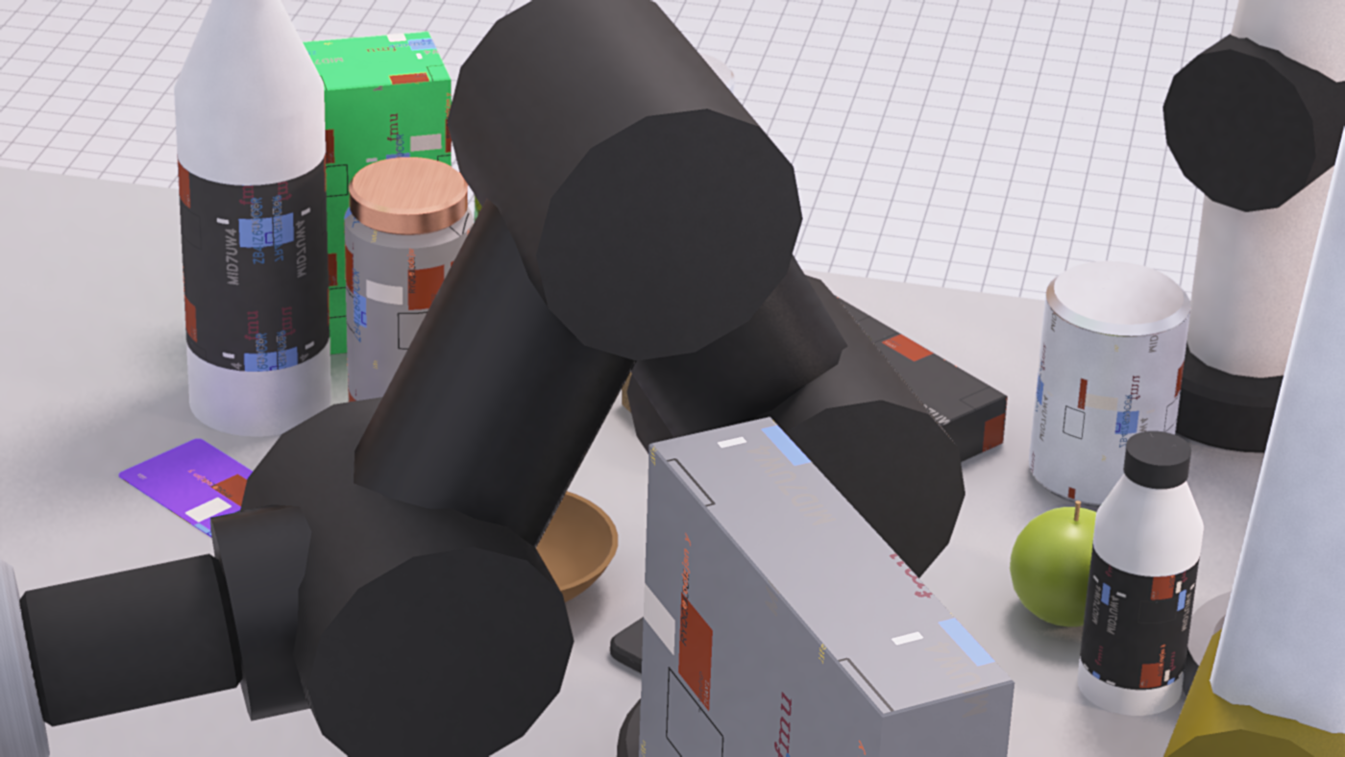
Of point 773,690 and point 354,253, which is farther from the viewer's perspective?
point 354,253

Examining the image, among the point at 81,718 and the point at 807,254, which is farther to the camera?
the point at 807,254

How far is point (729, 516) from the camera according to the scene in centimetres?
119.2

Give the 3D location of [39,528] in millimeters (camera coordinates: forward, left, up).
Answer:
(1702, 319, -76)

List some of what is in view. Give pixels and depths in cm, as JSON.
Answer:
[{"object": "can", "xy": [1104, 373], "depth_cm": 170.4}]

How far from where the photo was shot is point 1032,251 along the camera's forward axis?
3591 mm

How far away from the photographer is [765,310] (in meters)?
1.342

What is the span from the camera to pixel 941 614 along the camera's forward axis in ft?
3.755

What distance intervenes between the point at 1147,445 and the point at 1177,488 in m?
0.024

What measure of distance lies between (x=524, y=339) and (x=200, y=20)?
9.168ft

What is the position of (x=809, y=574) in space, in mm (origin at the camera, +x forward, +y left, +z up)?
(1162, -47, -68)

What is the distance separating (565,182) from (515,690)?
0.700 ft

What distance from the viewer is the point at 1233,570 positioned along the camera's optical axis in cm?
170.4

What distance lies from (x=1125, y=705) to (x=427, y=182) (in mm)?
440

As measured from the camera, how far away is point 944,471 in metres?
1.389

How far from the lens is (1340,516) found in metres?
1.224

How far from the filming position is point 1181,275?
3.556 m

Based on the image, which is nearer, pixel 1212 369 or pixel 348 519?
pixel 348 519
